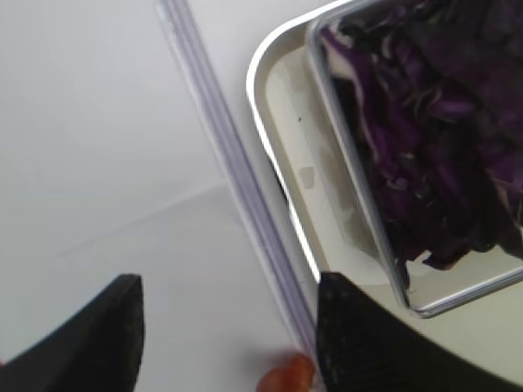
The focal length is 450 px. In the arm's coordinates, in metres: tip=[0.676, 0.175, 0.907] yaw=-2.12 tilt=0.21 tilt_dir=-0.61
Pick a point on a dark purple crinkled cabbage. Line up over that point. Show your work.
Dark purple crinkled cabbage: pixel (431, 93)
Spot straight below the gripper: (224, 216)
Error right in the image ≈ 0.091 m
Error up in the image ≈ 0.060 m
Image right, in the arm's axes = (cos(yaw), sin(yaw)) = (cos(-2.12), sin(-2.12)) = (-0.522, -0.853)
Image up, in the arm's axes = (-sin(yaw), cos(yaw)) = (0.853, -0.522)
Move = error right * image right + error up * image up = 0.091 * (-0.522, -0.853) + 0.060 * (0.853, -0.522) = (0.004, -0.109) m
New position = tip + move = (0.676, 0.175) + (0.004, -0.109) = (0.680, 0.066) m
Distance to move = sqrt(0.004^2 + (-0.109)^2) = 0.109 m
Lined up to begin with (within 0.02 m)? 0.109 >= 0.02, so no
